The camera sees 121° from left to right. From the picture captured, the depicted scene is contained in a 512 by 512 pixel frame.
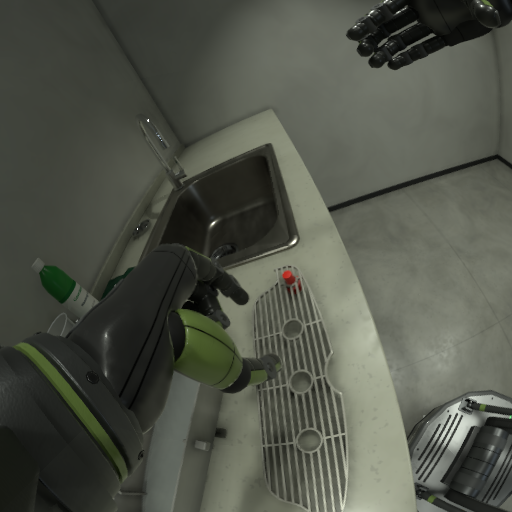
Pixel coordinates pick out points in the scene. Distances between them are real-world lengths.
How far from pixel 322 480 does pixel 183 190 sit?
2.869ft

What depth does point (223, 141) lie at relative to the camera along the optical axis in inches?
43.56

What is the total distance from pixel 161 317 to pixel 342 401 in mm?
207

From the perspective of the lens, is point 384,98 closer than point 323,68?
No

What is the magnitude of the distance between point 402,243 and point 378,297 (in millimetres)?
425

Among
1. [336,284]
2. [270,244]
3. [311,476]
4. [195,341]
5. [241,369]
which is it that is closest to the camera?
[195,341]

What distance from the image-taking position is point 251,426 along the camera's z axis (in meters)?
0.229

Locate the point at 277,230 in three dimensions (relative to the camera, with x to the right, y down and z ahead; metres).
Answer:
(0.040, -0.047, 0.445)

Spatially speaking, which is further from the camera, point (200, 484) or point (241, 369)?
point (200, 484)

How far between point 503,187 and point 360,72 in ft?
4.797

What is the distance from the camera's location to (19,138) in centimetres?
37.1

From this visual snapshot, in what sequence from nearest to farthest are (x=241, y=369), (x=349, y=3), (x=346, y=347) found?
(x=241, y=369) → (x=346, y=347) → (x=349, y=3)

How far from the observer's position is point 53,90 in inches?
18.84

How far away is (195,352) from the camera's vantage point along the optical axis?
0.299 feet

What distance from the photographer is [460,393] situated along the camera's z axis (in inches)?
26.07

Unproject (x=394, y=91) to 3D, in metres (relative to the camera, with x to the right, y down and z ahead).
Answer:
(0.904, -1.073, 1.141)

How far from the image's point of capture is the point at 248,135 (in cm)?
100.0

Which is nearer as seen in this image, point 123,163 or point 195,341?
point 195,341

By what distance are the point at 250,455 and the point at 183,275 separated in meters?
0.230

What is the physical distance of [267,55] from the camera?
3.419 ft

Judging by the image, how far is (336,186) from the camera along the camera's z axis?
1663mm

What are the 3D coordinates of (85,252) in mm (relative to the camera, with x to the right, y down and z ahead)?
(-480, -10, 565)

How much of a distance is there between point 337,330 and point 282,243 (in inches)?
7.26
